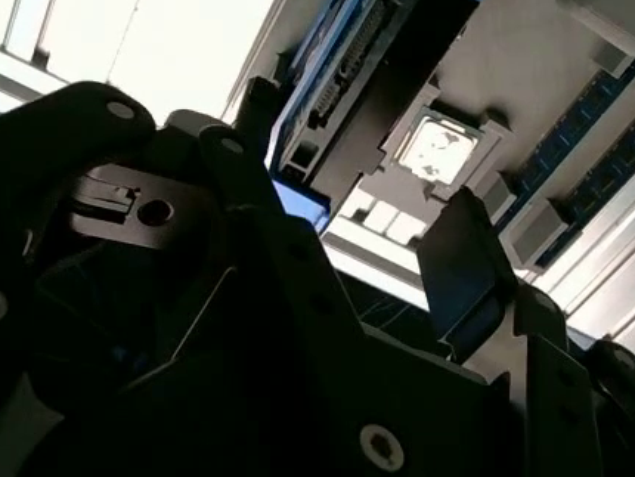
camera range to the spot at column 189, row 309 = 0.098 metres
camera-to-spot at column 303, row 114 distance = 0.160 metres
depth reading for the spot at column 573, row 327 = 0.401 metres
